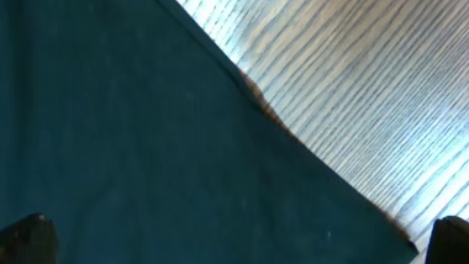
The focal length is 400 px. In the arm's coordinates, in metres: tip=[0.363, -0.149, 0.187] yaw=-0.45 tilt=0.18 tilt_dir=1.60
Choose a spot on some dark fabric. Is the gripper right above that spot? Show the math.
Dark fabric: pixel (61, 105)
Where the gripper would land: (267, 67)
Error right in the image ≈ -0.157 m
Error up in the image ≈ -0.033 m
Image right, in the arm's axes = (cos(yaw), sin(yaw)) = (cos(-0.45), sin(-0.45)) = (0.900, -0.435)
Image up, in the arm's axes = (-sin(yaw), cos(yaw)) = (0.435, 0.900)
Move = error right × image right + error up × image up = -0.157 × (0.900, -0.435) + (-0.033) × (0.435, 0.900) = (-0.156, 0.039) m
Goal = tip + move = (0.363, -0.149) + (-0.156, 0.039) = (0.207, -0.110) m
Distance to move = √((-0.156)² + 0.039²) = 0.161 m
Lined up (within 0.02 m)? 0.161 ≥ 0.02, so no
